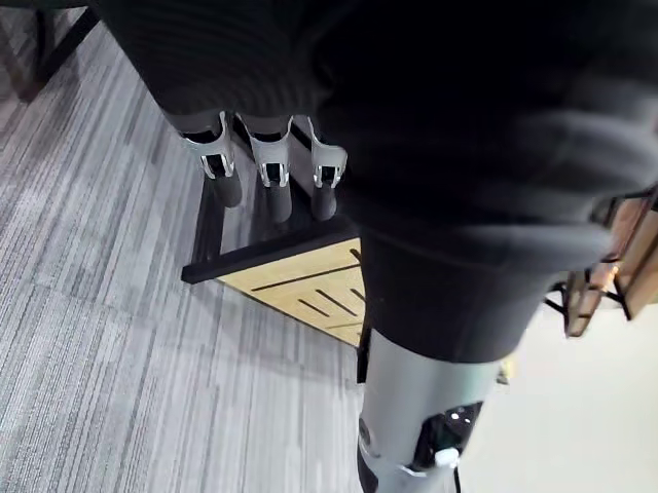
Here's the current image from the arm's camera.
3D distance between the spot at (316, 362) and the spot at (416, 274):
1.139 metres.
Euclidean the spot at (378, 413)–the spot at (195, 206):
0.877 metres.
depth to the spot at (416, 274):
0.064 metres.
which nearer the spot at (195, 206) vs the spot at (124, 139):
The spot at (124, 139).
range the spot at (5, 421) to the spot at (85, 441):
0.123 metres.
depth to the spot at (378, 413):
0.084 metres.
